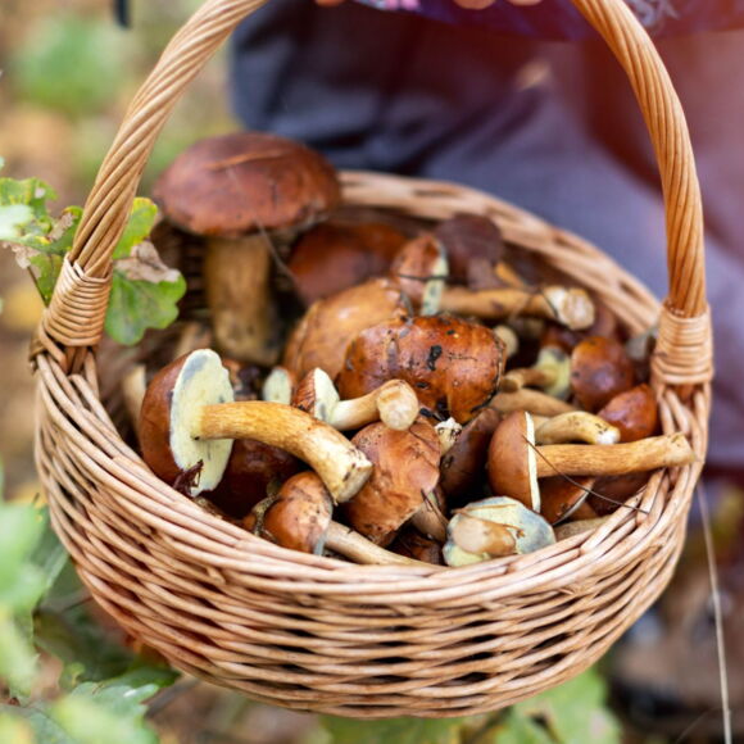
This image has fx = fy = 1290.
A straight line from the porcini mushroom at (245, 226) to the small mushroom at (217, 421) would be 11 cm long.
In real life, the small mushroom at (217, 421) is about 9 cm long.
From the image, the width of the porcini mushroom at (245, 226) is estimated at 8 cm.
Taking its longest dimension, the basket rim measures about 26 cm.
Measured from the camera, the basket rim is 47 cm away.
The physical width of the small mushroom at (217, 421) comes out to 5 cm.
